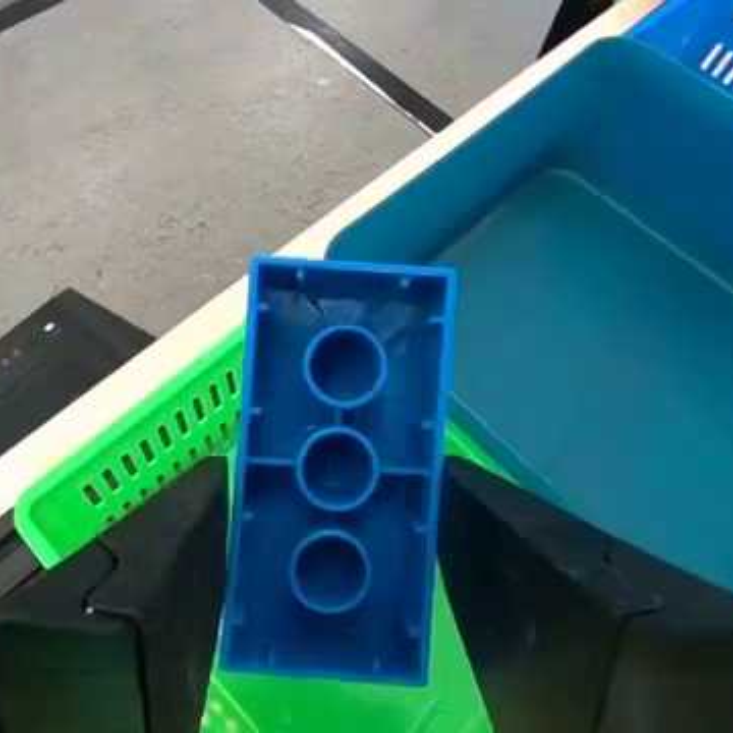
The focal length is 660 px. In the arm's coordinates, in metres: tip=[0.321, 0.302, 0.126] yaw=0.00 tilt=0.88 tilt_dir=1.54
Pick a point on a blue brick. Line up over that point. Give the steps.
Blue brick: pixel (349, 318)
Spot straight below the gripper: (339, 487)
Error right in the picture ≈ 0.001 m
Error up in the picture ≈ 0.023 m
Picture right, in the arm's axes = (cos(yaw), sin(yaw)) = (cos(0.00), sin(0.00)) = (1.000, 0.000)
Picture up, in the arm's axes = (-sin(yaw), cos(yaw)) = (0.000, 1.000)
Move = error right · picture right + error up · picture up = 0.001 · (1.000, 0.000) + 0.023 · (0.000, 1.000) = (0.001, 0.023) m
Target = tip + move = (0.321, 0.302) + (0.001, 0.023) = (0.322, 0.325) m
Length of the move = √(0.001² + 0.023²) = 0.023 m
Lined up already (within 0.02 m)? 0.023 ≥ 0.02, so no
